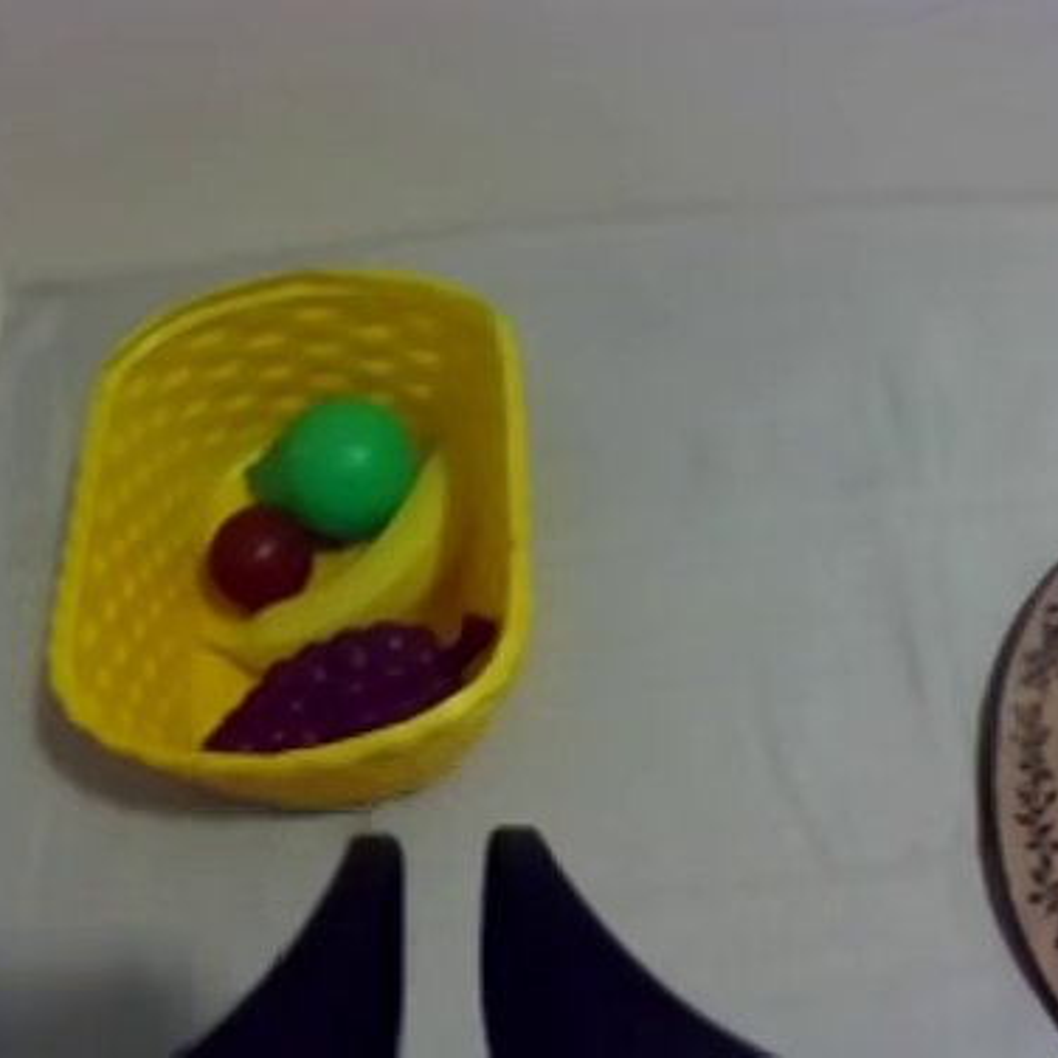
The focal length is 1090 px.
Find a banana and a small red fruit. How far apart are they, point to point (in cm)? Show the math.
Banana: pixel (395, 558), depth ~ 49.5 cm
Small red fruit: pixel (257, 555), depth ~ 50.4 cm
Difference in the image plane ~ 6.4 cm
Depth difference = 50.4 - 49.5 = 0.9 cm
Distance = sqrt(difference in the image plane**2 + depth difference**2) = sqrt(6.4**2 + 0.9**2) = 6.5 cm
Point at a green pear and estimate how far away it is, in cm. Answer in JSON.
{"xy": [339, 465], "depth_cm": 50.2}
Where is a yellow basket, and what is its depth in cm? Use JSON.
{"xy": [105, 564], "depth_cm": 46.9}
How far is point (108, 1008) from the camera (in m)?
0.454
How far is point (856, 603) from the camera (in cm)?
48.6
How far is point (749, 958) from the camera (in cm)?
42.0
